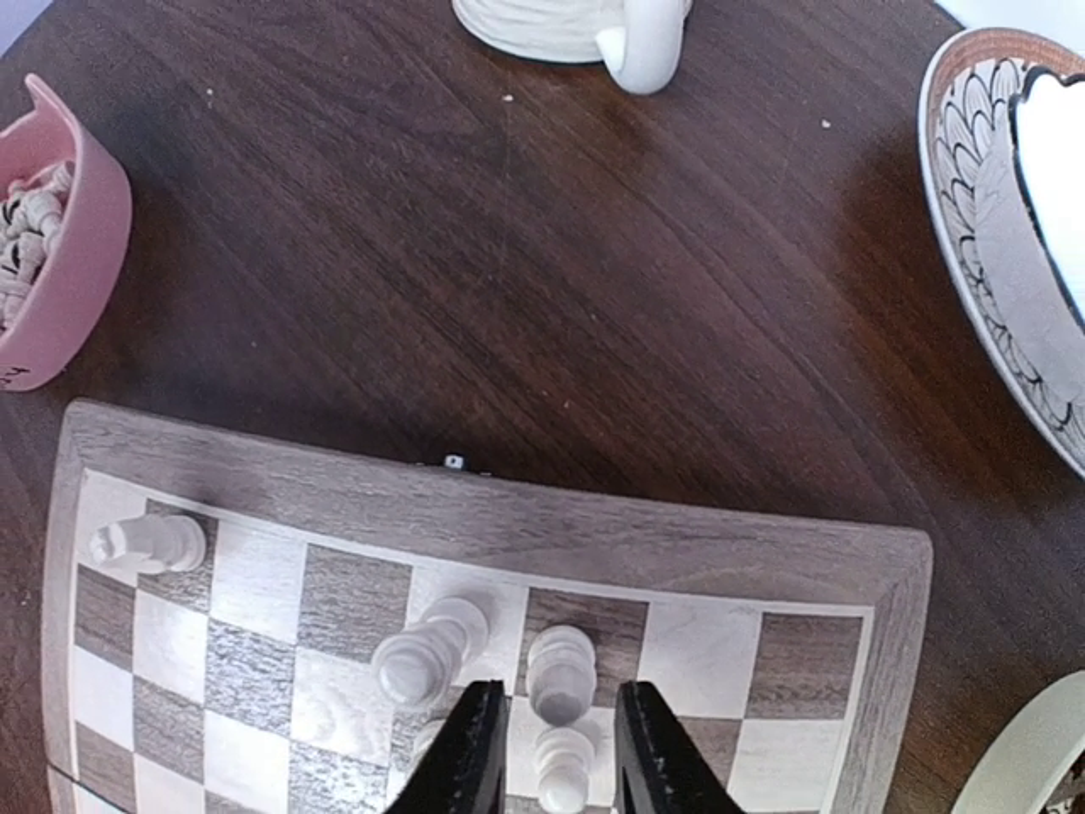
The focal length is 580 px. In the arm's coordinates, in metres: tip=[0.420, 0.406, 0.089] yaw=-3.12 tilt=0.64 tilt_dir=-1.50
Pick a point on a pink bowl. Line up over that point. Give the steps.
Pink bowl: pixel (70, 295)
Going straight down, the gripper lands at: (561, 699)
Offset right in the image ≈ -0.190 m
Offset up in the image ≈ 0.113 m
Image right, in the arm's axes = (cos(yaw), sin(yaw)) = (cos(-3.12), sin(-3.12)) = (-1.000, -0.022)
Image up, in the arm's axes = (-sin(yaw), cos(yaw)) = (0.022, -1.000)
Move = offset right · image right + offset up · image up = -0.190 · (-1.000, -0.022) + 0.113 · (0.022, -1.000) = (0.192, -0.109) m
Target = tip + move = (0.420, 0.406) + (0.192, -0.109) = (0.612, 0.297) m
Length of the move = √(0.192² + (-0.109)²) = 0.221 m
Lined up already (within 0.02 m)? 0.221 ≥ 0.02, so no
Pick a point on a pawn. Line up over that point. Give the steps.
Pawn: pixel (153, 543)
Going straight down, the gripper lands at: (561, 699)
Offset right in the image ≈ -0.105 m
Offset up in the image ≈ 0.025 m
Image right, in the arm's axes = (cos(yaw), sin(yaw)) = (cos(-3.12), sin(-3.12)) = (-1.000, -0.022)
Image up, in the arm's axes = (-sin(yaw), cos(yaw)) = (0.022, -1.000)
Move = offset right · image right + offset up · image up = -0.105 · (-1.000, -0.022) + 0.025 · (0.022, -1.000) = (0.106, -0.023) m
Target = tip + move = (0.420, 0.406) + (0.106, -0.023) = (0.526, 0.383) m
Length of the move = √(0.106² + (-0.023)²) = 0.108 m
Lined up already (within 0.02 m)? 0.108 ≥ 0.02, so no
